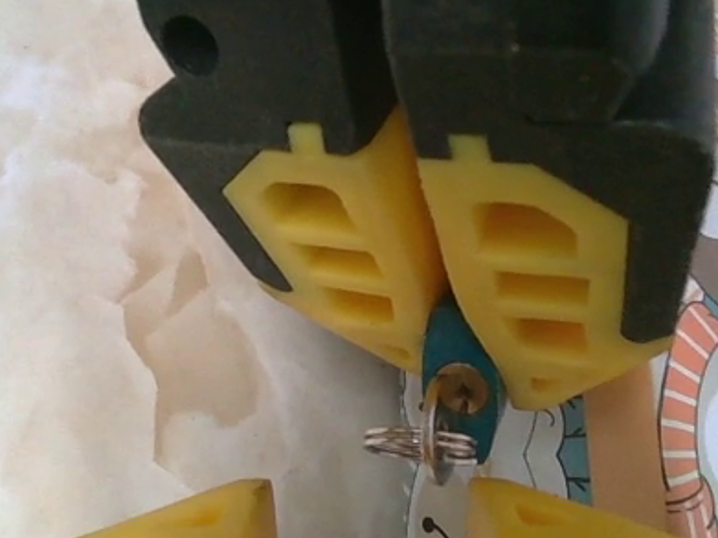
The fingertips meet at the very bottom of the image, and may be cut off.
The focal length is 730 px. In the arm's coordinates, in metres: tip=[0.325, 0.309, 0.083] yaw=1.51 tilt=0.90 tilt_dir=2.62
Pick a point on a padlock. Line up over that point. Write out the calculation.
Padlock: at (445, 346)
Spot straight below the gripper: (204, 506)
Error right in the image ≈ 0.009 m
Error up in the image ≈ 0.022 m
Image right, in the arm's axes = (cos(yaw), sin(yaw)) = (cos(1.51), sin(1.51)) = (0.061, 0.998)
Image up, in the arm's axes = (-sin(yaw), cos(yaw)) = (-0.998, 0.061)
Move = error right × image right + error up × image up = 0.009 × (0.061, 0.998) + 0.022 × (-0.998, 0.061) = (-0.021, 0.010) m
Target = tip + move = (0.325, 0.309) + (-0.021, 0.010) = (0.304, 0.319) m
Length of the move = √((-0.021)² + 0.010²) = 0.023 m
Already lined up (within 0.02 m)? 0.023 ≥ 0.02, so no
